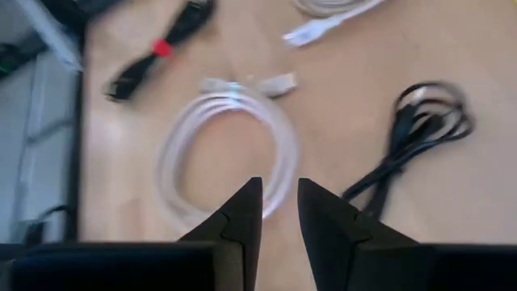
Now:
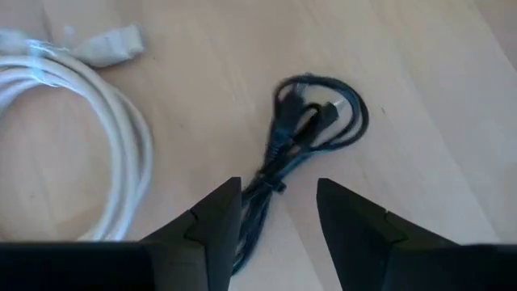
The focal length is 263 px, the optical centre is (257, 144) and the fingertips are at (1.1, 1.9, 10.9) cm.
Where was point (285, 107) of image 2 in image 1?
[403, 114]
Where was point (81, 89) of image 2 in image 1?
[257, 110]
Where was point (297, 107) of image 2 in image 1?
[412, 113]
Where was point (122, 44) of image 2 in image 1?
[283, 83]
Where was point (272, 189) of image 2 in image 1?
[393, 172]
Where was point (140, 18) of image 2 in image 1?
[295, 68]
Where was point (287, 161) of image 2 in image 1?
[405, 153]
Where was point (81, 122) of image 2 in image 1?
[250, 133]
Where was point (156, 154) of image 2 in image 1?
[302, 151]
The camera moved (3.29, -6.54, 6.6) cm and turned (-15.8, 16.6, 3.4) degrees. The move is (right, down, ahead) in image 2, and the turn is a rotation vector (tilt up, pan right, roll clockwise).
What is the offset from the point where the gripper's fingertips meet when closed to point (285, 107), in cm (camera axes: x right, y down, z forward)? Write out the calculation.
Same point in image 1: (403, 114)
Lens distortion: small
Without the rotation = (403, 114) rotated by (15.8, -16.6, -3.4) degrees = (317, 37)
Parallax in y = 37 − 107 = -70 px
Pixels from centre = 37 − 144 = -107 px
Depth = (focal length × move down − pixels from centre × move ahead) ÷ parallax = (263 × (-6.54) − (-107) × 6.6) ÷ (-70) = (-1720.02 − (-706.2)) ÷ (-70) = -1013.82 ÷ (-70) = 14.5 cm
Right of the camera = (x − centre x) × depth ÷ focal length = (285 − 257) × 14.5 ÷ 263 = 1.5 cm
Down from the camera = (y − centre y) × depth ÷ focal length = (107 − 144) × 14.5 ÷ 263 = -2.0 cm
From the fingertips = (right, down, depth) − fingertips = (1.5, -2.0, 14.5) − (1.1, 1.9, 10.9) = (0.4, -3.9, 3.6) cm
Is that point where the fingertips would close? no
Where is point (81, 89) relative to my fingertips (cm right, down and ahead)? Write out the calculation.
Same point in image 1: (257, 110)
Lens distortion: small
Without the rotation = (257, 110) rotated by (15.8, -16.6, -3.4) degrees = (170, 30)
Parallax in x = 170 − 81 = 89 px
Pixels from centre = 170 − 257 = -87 px
Depth = (focal length × move right − pixels from centre × move ahead) ÷ parallax = (263 × 3.29 − (-87) × 6.6) ÷ 89 = (865.27 − (-574.2)) ÷ 89 = 1439.47 ÷ 89 = 16.2 cm
Right of the camera ≈ -11.0 cm
Down from the camera ≈ -3.4 cm
From the fingertips = (right, down, depth) − fingertips = (-11.0, -3.4, 16.2) − (1.1, 1.9, 10.9) = (-12.1, -5.3, 5.3) cm
Is that point where the fingertips would close? no
